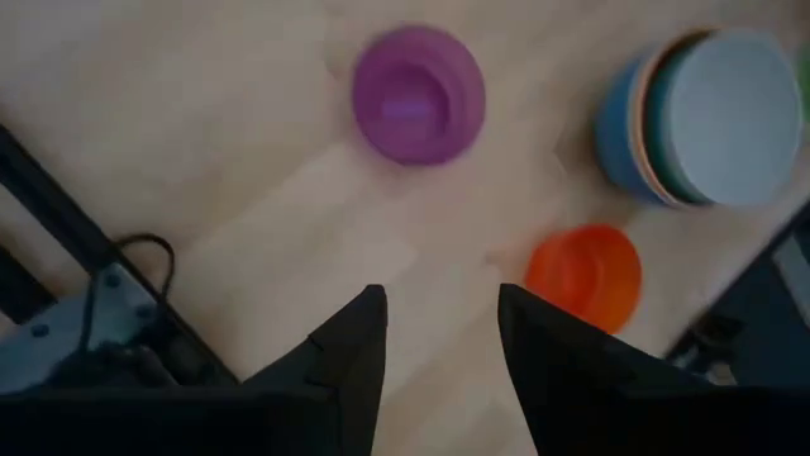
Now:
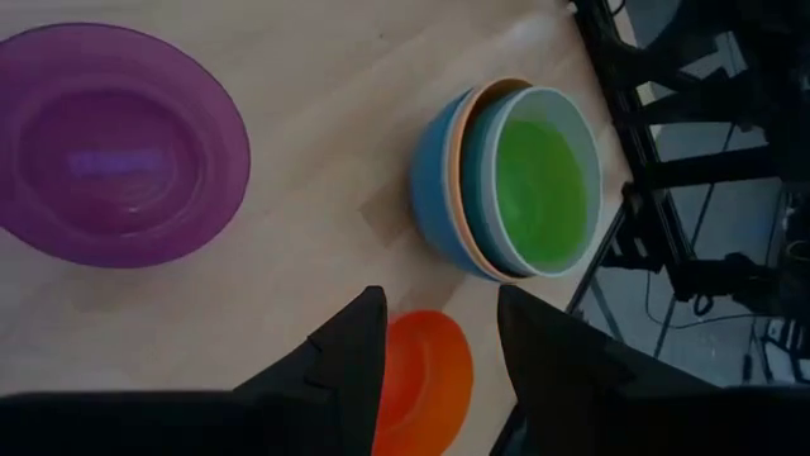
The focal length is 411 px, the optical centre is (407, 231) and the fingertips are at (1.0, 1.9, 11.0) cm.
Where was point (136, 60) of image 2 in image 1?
[426, 47]
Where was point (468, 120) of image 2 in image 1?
[653, 72]
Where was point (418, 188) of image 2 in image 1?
[601, 135]
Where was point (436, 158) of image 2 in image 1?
[619, 108]
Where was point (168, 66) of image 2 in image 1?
[441, 49]
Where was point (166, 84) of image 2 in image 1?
[437, 60]
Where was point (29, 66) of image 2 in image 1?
[382, 56]
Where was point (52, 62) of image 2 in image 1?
[390, 53]
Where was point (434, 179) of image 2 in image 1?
[617, 126]
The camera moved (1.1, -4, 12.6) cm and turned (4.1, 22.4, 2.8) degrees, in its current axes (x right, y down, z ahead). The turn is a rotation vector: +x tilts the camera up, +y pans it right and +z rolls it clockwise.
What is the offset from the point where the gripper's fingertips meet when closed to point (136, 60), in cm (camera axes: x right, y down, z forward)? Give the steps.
In image 1: (426, 47)
Lens distortion: small
Without the rotation = (426, 47) rotated by (-4.1, -22.4, -2.8) degrees = (252, 74)
Shift in x = 252 - 136 = 116 px
Pixels from centre = 252 - 407 = -155 px
Depth = (focal length * move right - pixels from centre * move ahead) / shift = (411 * 1.1 - (-155) * 12.6) / 116 = (452.1 - (-1953)) / 116 = 2405.1 / 116 = 20.7 cm
Right of the camera ~ -13.9 cm
Down from the camera ~ -8.8 cm
From the fingertips = (right, down, depth) - fingertips = (-13.9, -8.8, 20.7) - (1.0, 1.9, 11.0) = (-14.9, -10.7, 9.7) cm
If I closed now, would that point be between the fingertips? no
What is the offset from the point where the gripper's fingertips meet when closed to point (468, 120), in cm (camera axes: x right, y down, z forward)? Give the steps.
In image 1: (653, 72)
Lens distortion: small
Without the rotation = (653, 72) rotated by (-4.1, -22.4, -2.8) degrees = (460, 117)
Shift in x = 460 - 468 = -8 px, too small to triangulate
Depth by eye ~ 31.2 cm
Right of the camera = (x - centre x) * depth / focal length = (468 - 407) * 31.2 / 411 = 4.6 cm
Down from the camera = (y - centre y) * depth / focal length = (120 - 231) * 31.2 / 411 = -8.4 cm
From the fingertips = (right, down, depth) - fingertips = (4.6, -8.4, 31.2) - (1.0, 1.9, 11.0) = (3.6, -10.3, 20.2) cm
If I closed now, would that point be between the fingertips? no
